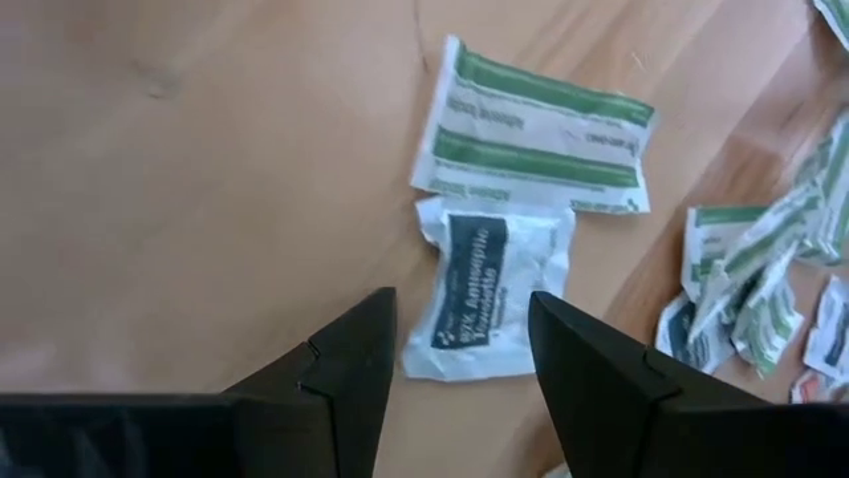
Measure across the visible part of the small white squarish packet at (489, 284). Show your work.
Real size: about 4.1 cm
Opposite edges: (480, 379), (497, 201)
Size in the image = sqrt((497 - 480)^2 + (379 - 201)^2) = 179 px
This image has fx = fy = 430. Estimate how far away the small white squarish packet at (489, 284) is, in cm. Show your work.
Distance = focal length * real size / size in the image = 430 * 4.1 / 179 = 9.8 cm
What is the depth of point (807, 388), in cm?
19.8
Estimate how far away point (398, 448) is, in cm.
9.5
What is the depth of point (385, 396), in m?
0.090
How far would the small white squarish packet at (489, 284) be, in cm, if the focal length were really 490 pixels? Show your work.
Distance = focal length * real size / size in the image = 490 * 4.1 / 179 = 11.2 cm
